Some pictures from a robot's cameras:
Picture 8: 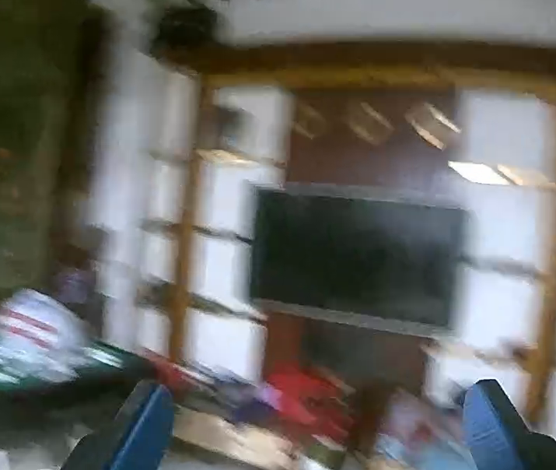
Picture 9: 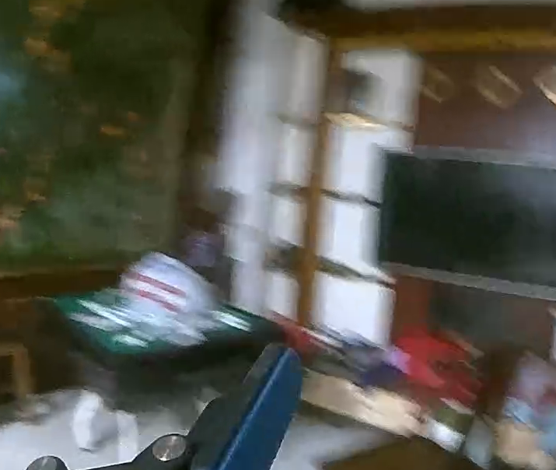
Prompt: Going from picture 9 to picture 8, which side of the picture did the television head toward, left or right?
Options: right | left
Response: left

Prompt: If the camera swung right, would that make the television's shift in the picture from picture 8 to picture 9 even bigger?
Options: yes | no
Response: no

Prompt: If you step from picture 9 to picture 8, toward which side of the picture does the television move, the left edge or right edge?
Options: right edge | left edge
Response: left edge

